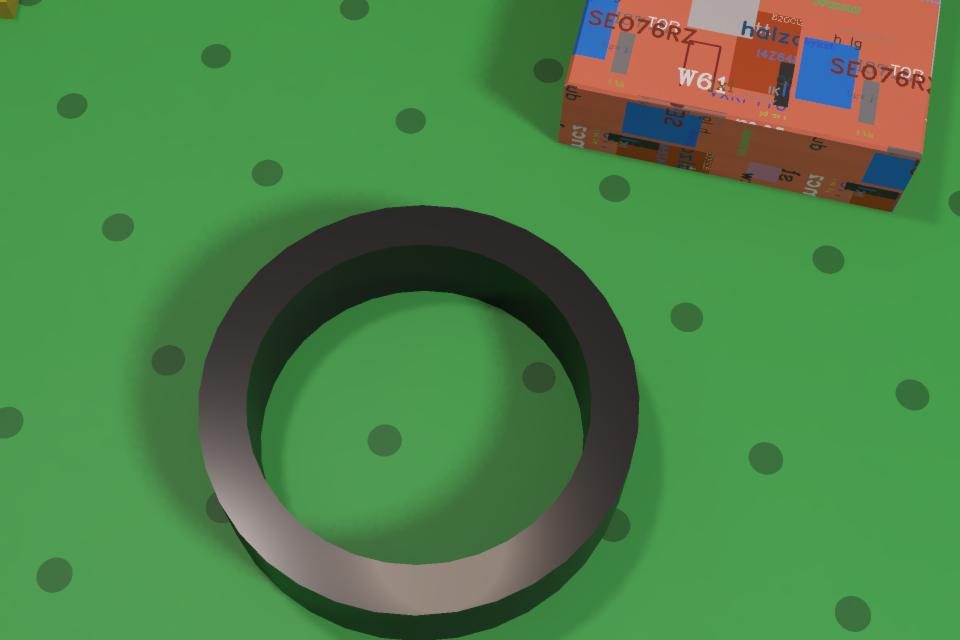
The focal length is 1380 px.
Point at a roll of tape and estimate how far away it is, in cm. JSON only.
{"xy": [382, 269], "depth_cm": 32.9}
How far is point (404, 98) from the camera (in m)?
0.367
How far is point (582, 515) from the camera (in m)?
0.293
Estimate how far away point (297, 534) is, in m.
0.291
